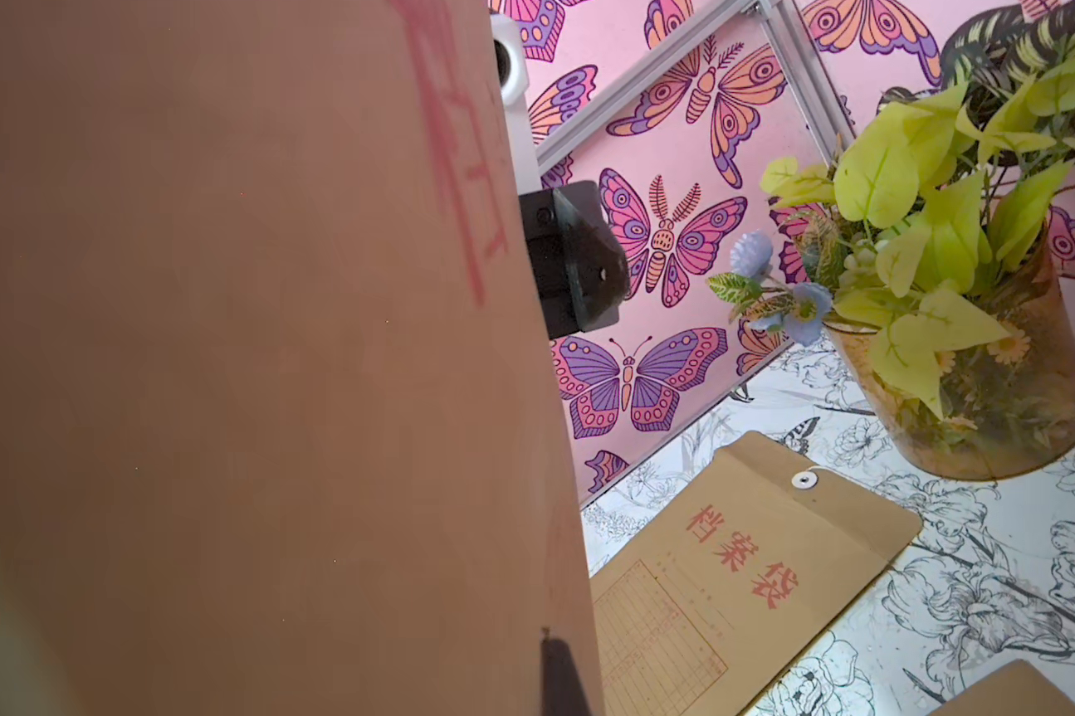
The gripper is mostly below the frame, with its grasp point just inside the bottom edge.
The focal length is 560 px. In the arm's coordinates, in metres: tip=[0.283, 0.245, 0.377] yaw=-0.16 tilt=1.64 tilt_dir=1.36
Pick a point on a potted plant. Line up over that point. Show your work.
Potted plant: pixel (896, 260)
Going straight down, the gripper lands: below the picture
Error right in the picture ≈ 0.184 m
Error up in the picture ≈ 0.267 m
Picture right, in the arm's axes = (cos(yaw), sin(yaw)) = (cos(-0.16), sin(-0.16)) = (0.987, -0.159)
Picture up, in the arm's axes = (-sin(yaw), cos(yaw)) = (0.159, 0.987)
Move = error right × picture right + error up × picture up = 0.184 × (0.987, -0.159) + 0.267 × (0.159, 0.987) = (0.224, 0.234) m
Goal = tip + move = (0.283, 0.245) + (0.224, 0.234) = (0.507, 0.479) m
Length of the move = √(0.224² + 0.234²) = 0.324 m
Lined up to begin with (within 0.02 m)? 0.324 ≥ 0.02, so no
